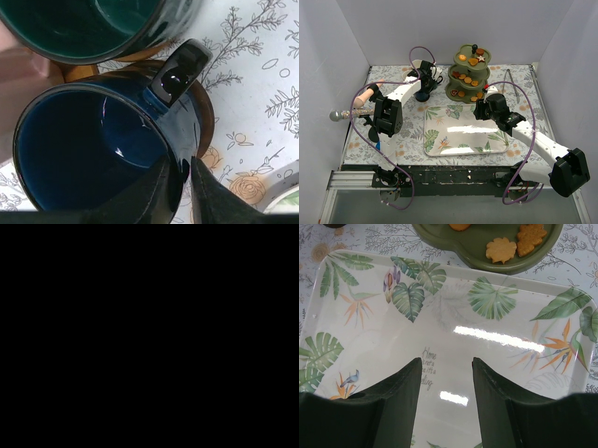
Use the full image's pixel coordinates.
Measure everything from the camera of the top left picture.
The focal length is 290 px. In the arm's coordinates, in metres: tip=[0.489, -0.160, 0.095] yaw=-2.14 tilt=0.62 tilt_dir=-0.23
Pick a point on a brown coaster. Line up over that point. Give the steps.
Brown coaster: pixel (209, 112)
Where the gripper would land: (180, 162)
Gap right in the image: about 0.005 m
Gap up in the image: about 0.011 m
Image right, in the arm's axes = (cos(yaw), sin(yaw)) = (cos(-2.14), sin(-2.14)) = (-0.539, -0.842)
Image up, in the arm's axes = (-sin(yaw), cos(yaw)) = (0.842, -0.539)
Move = gap right * image right + gap up * image up = 0.005 * (-0.539, -0.842) + 0.011 * (0.842, -0.539) = (0.007, -0.010) m
Target = tip + move = (0.489, -0.160) + (0.007, -0.010) = (0.496, -0.170) m
Distance to move = sqrt(0.007^2 + (-0.010)^2) = 0.012 m
Lined up before the move (within 0.02 m)? 0.012 < 0.02, so yes
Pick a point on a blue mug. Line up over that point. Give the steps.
Blue mug: pixel (86, 148)
Where the gripper would land: (180, 162)
Gap right in the image: about -0.073 m
Gap up in the image: about -0.009 m (measured parallel to the ground, though from here the point appears above the landing spot)
Image right, in the arm's axes = (cos(yaw), sin(yaw)) = (cos(-2.14), sin(-2.14)) = (-0.539, -0.842)
Image up, in the arm's axes = (-sin(yaw), cos(yaw)) = (0.842, -0.539)
Move = gap right * image right + gap up * image up = -0.073 * (-0.539, -0.842) + (-0.009) * (0.842, -0.539) = (0.032, 0.066) m
Target = tip + move = (0.489, -0.160) + (0.032, 0.066) = (0.521, -0.094) m
Distance to move = sqrt(0.032^2 + 0.066^2) = 0.073 m
Lined up before the move (within 0.02 m)? 0.073 >= 0.02, so no
